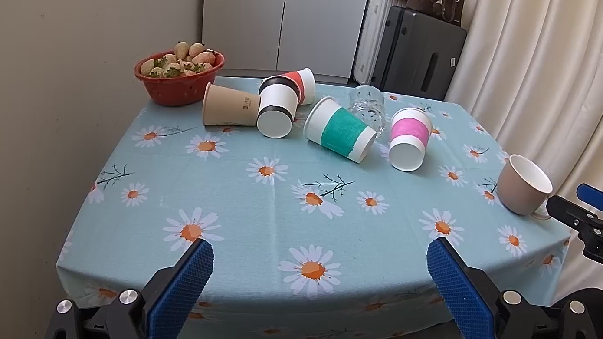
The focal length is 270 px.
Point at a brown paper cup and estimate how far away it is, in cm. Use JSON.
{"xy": [225, 106], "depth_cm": 38.6}
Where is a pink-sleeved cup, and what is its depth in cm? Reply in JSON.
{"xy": [411, 126], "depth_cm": 40.3}
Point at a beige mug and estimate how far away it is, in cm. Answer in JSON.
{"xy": [524, 186], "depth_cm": 33.2}
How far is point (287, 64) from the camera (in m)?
1.676
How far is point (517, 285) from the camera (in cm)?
36.9
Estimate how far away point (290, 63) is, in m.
1.674
